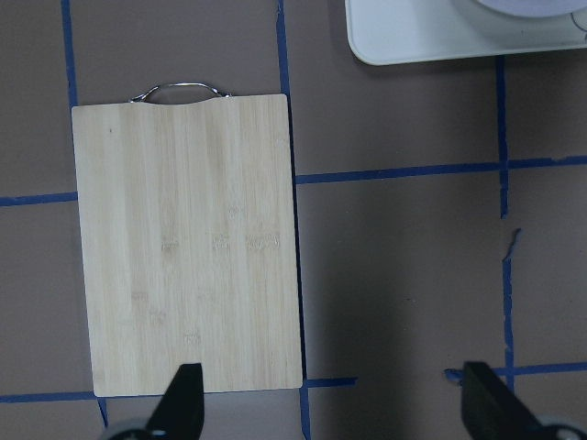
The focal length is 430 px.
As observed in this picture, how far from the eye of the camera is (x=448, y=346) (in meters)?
0.489

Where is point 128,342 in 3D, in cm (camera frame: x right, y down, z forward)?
(-19.2, 13.9, 48.8)

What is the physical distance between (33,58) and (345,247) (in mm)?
414

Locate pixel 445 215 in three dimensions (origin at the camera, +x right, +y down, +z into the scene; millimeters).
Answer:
(168, -7, 478)

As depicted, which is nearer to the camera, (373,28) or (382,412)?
(373,28)

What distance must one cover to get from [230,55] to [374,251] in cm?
27.4

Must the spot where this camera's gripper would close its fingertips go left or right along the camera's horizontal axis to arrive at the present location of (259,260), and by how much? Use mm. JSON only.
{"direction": "left", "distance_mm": 54}

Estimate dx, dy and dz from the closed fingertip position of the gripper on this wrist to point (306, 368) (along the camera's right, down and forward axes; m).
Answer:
(0.000, 0.114, 0.335)

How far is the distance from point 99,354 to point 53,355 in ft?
0.198

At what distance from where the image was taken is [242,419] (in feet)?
1.642

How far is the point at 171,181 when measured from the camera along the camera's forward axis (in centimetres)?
47.7

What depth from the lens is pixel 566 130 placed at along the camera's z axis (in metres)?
0.469

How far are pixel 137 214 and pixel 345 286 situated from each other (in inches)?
9.84

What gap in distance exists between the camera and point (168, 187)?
477 millimetres

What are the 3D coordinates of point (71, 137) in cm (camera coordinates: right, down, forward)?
(-25.5, -9.5, 48.3)

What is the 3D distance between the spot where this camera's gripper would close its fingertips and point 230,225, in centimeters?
33.3

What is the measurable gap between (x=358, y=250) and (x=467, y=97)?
0.683 ft

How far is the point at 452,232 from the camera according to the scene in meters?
0.479

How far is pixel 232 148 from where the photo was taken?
473mm

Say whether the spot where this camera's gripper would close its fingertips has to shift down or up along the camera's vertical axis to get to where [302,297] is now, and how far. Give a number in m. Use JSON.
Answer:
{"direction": "down", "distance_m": 0.030}

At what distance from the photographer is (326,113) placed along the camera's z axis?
0.477 meters

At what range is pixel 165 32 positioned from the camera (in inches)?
18.68

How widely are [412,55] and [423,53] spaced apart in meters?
0.012
